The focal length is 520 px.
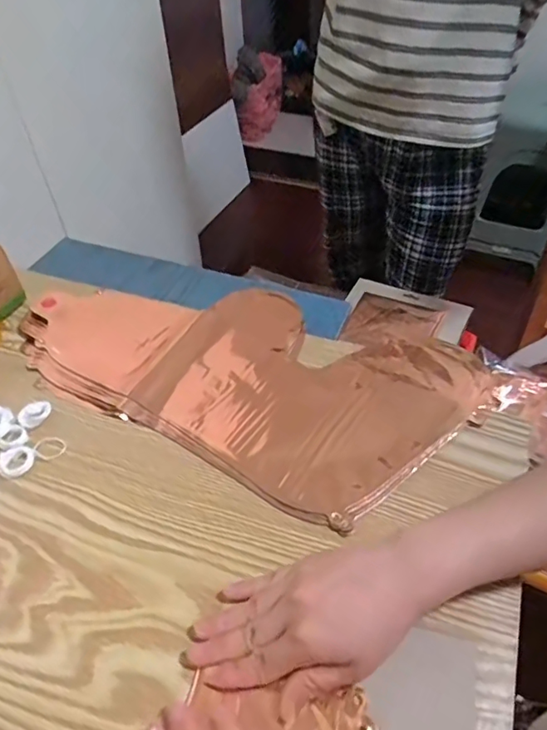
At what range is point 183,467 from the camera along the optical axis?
1.424 ft

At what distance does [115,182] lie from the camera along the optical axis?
155.6 centimetres

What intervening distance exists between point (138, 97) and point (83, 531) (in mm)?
1286

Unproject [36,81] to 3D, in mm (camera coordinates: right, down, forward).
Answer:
(-600, -715, 1322)

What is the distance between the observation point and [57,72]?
130.9 centimetres

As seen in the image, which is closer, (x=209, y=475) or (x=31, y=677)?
(x=31, y=677)

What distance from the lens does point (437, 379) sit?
1.616 feet

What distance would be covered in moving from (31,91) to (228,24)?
56.52 inches

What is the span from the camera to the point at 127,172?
5.022 feet

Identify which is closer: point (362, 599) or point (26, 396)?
point (362, 599)

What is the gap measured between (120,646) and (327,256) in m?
1.071

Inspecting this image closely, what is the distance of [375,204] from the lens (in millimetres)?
1059

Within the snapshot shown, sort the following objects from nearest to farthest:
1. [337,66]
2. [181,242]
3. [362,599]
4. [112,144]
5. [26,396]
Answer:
[362,599], [26,396], [337,66], [112,144], [181,242]

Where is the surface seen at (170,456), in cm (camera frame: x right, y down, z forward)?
(-8.7, 7.7, 44.2)

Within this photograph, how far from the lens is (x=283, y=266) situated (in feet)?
4.634

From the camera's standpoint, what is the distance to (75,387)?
49.6 centimetres

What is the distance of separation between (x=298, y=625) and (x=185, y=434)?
0.642 ft

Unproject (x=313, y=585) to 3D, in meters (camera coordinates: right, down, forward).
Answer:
(0.025, 0.135, 0.320)

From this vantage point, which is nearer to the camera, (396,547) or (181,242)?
(396,547)

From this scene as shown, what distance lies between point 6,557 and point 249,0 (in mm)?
2730

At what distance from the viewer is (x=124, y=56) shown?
127.6 cm

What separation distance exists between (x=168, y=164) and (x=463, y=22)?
0.894 m

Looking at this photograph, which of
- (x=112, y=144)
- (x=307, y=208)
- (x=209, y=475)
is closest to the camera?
(x=209, y=475)
